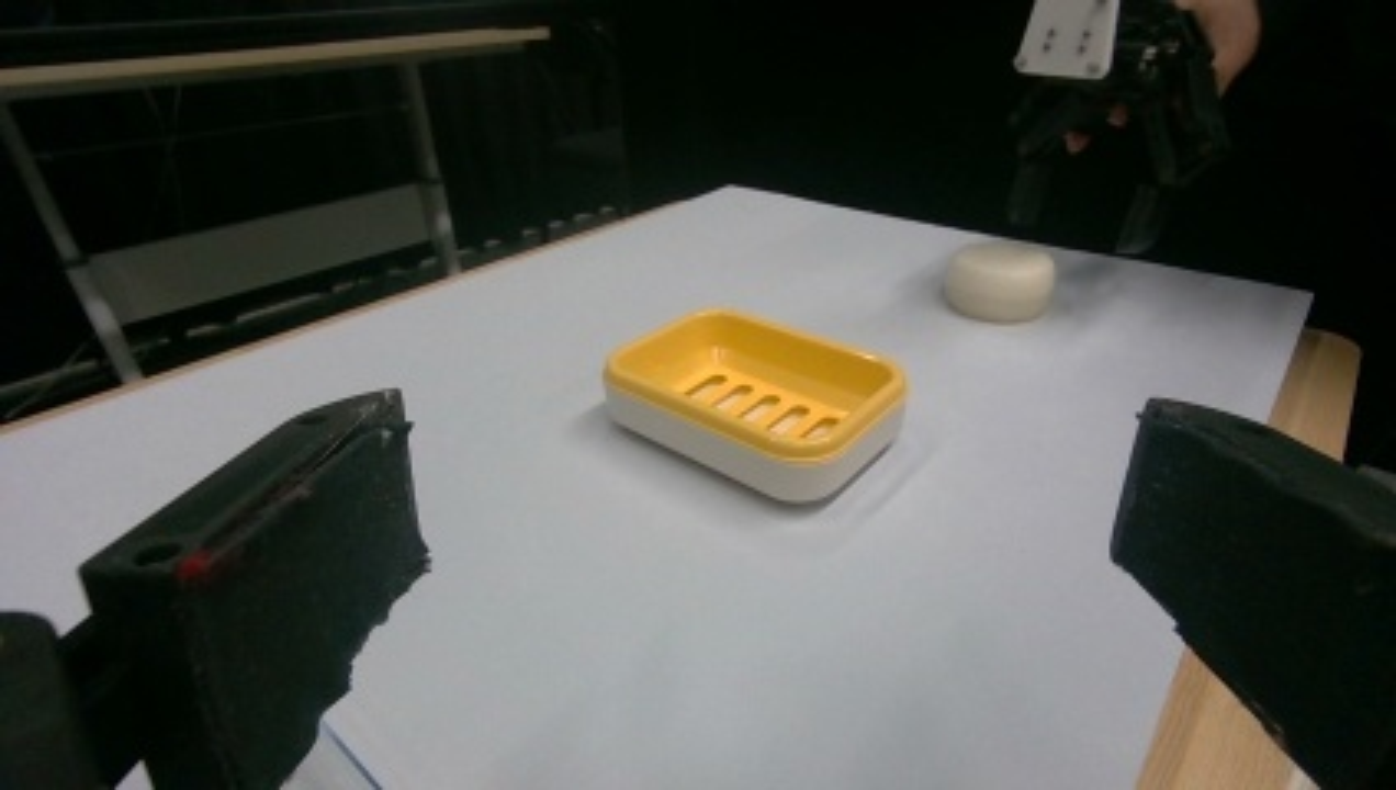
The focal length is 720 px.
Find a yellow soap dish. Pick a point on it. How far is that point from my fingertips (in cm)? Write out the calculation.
Where the fingertips would meet: pixel (759, 442), depth ≈ 11.4 cm
Yellow soap dish: pixel (755, 399), depth ≈ 36.6 cm
Ahead = object depth - fingertip depth = 36.6 - 11.4 = 25.2 cm
Right of the fingertips ≈ 2.0 cm
Down from the fingertips ≈ -0.5 cm
Total distance = √(ahead² + right² + down²) = √(25.2² + 2.0² + (-0.5)²) = 25.3 cm
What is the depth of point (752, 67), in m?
0.891
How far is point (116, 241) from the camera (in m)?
1.778
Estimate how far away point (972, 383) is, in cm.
39.4
